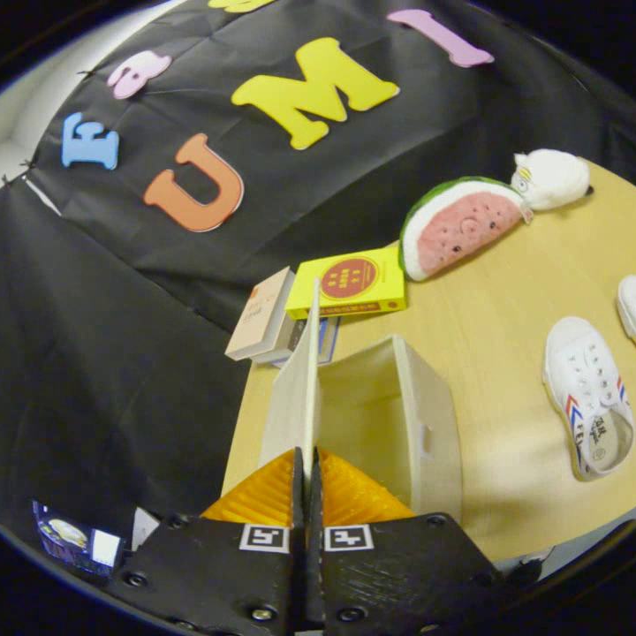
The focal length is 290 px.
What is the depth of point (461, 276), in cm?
52.3
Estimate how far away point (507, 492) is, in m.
0.22
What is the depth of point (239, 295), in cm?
108.0
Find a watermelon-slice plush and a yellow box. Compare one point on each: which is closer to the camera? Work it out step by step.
Watermelon-slice plush: pixel (466, 213), depth ≈ 45.1 cm
Yellow box: pixel (360, 276), depth ≈ 61.9 cm
Compare the depths: 45.1 < 61.9
Closer to the camera: watermelon-slice plush
